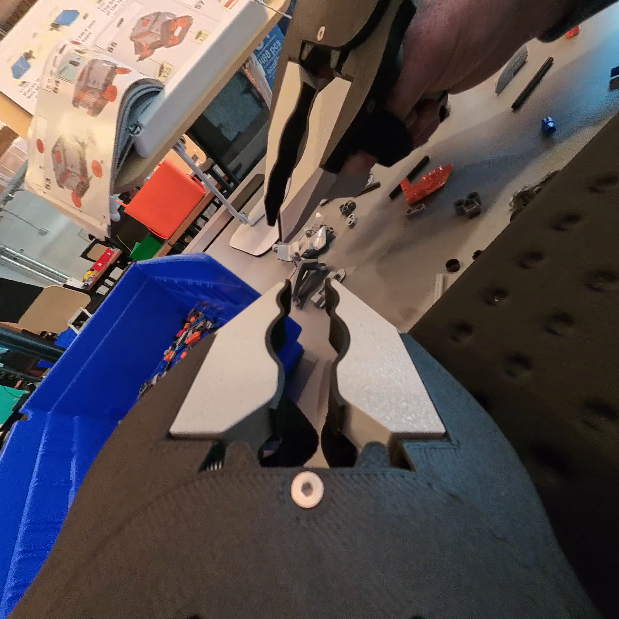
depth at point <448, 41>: 13.1 centimetres
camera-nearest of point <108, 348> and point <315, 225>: Point <315, 225>
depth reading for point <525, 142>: 17.6 centimetres
